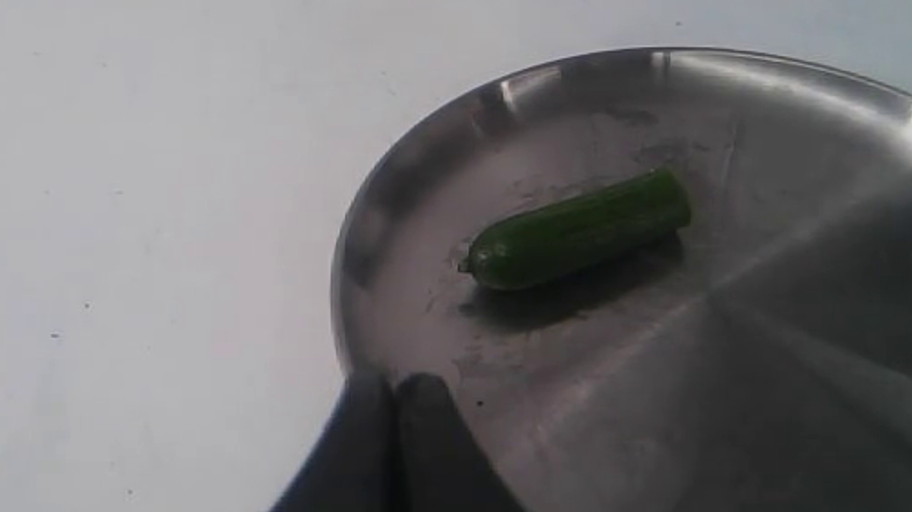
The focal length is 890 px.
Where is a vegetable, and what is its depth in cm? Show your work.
Location: (574, 227)
Opposite edges: (464, 272), (687, 198)
Size in pixels = √((687 - 464)² + (272 - 198)²) = 235 px
Physical size ≈ 8.6 cm
Depth = focal length · physical size / size in pixels = 890 · 8.6 / 235 = 32.6 cm
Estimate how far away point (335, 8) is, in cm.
47.6
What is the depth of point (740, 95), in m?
0.38
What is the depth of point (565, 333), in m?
0.30
